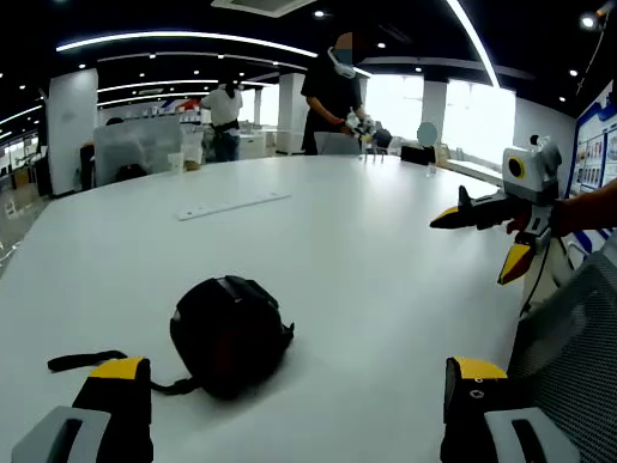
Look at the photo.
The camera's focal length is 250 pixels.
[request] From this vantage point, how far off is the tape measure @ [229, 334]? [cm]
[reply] Estimated at 15.2 centimetres.
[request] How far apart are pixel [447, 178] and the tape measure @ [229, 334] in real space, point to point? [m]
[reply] Looks like 1.490 metres.
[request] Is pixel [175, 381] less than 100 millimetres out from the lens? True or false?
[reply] False.
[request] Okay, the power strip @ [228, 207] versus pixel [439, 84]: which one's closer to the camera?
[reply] The power strip @ [228, 207].
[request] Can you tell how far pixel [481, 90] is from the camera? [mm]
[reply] Roughly 3801 millimetres from the viewpoint.
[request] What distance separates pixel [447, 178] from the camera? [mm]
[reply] Roughly 1303 millimetres from the viewpoint.
